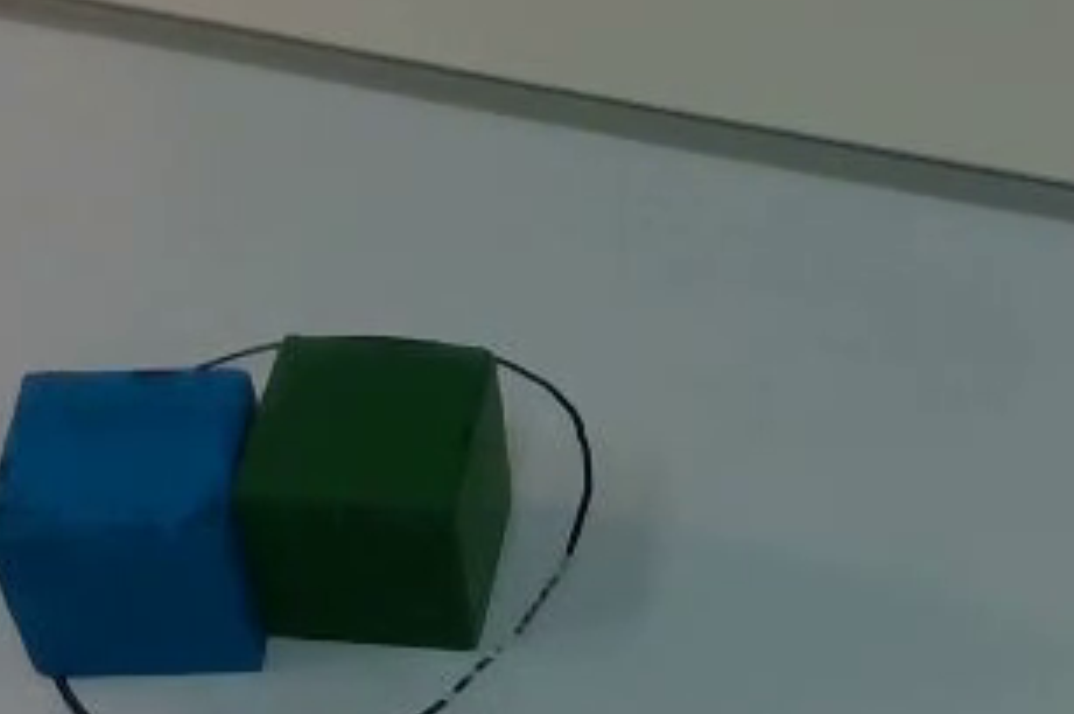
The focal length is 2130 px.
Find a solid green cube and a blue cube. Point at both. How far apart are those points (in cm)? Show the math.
Solid green cube: at (372, 477), depth ≈ 45.5 cm
Blue cube: at (106, 533), depth ≈ 44.4 cm
Offset in the image plane ≈ 5.4 cm
Depth offset = 45.5 - 44.4 = 1.1 cm
Distance = √(offset in the image plane² + depth offset²) = √(5.4² + 1.1²) = 5.5 cm
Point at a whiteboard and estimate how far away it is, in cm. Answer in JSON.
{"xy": [1047, 540], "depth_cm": 50.7}
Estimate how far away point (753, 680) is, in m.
0.479
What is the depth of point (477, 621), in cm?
48.3
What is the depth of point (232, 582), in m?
0.462
